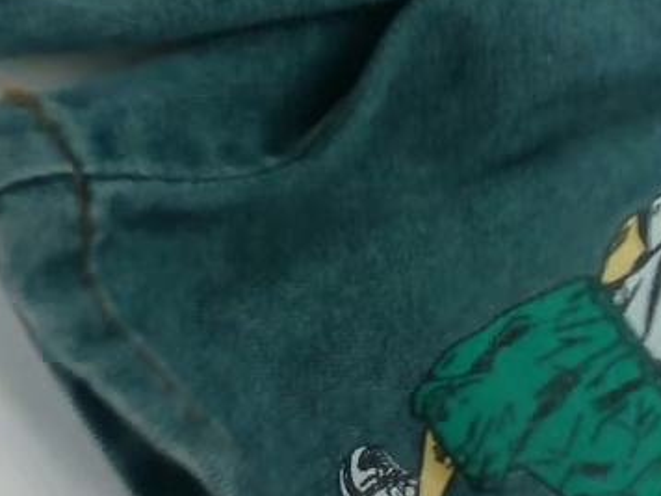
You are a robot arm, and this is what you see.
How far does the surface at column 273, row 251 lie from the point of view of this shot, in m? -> Approximately 0.22 metres
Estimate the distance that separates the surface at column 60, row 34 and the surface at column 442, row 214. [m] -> Approximately 0.08 metres
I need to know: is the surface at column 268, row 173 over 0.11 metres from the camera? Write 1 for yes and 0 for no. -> 1
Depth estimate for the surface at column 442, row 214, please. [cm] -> Approximately 23 centimetres
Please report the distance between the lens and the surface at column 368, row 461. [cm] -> Approximately 22 centimetres
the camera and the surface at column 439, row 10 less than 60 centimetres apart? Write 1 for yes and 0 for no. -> 1
